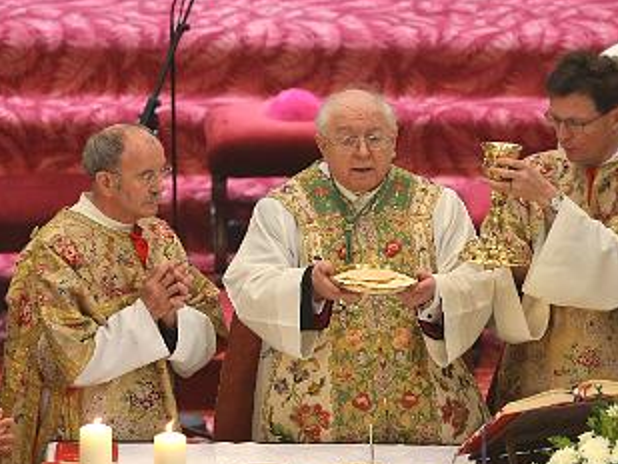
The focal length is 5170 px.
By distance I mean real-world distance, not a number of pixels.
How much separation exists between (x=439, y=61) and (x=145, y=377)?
383 inches

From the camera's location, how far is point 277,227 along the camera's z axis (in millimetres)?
14329

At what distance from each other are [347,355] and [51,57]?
9.59 m

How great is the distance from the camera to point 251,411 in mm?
14563

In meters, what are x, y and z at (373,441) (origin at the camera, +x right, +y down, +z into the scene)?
(0.17, 0.56, 13.76)

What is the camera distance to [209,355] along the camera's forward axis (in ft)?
46.0

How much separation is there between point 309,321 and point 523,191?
0.67m

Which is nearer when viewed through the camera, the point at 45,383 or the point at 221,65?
the point at 45,383

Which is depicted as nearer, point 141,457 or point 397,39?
point 141,457

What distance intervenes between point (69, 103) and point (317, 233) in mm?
9184

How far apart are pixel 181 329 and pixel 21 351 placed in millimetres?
430

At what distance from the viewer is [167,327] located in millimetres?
13759

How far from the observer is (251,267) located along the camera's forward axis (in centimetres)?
1412

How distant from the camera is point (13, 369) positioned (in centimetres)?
1378

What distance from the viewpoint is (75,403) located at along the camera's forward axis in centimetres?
1382

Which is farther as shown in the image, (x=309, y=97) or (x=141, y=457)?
(x=309, y=97)

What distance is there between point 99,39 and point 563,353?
9.39 meters

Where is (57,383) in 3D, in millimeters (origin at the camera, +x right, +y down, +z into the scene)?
(-670, 401, 13753)

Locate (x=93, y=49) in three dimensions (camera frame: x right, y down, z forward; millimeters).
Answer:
(-985, -835, 23598)

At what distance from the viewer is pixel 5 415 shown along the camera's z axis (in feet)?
45.0

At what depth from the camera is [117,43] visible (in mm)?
23613
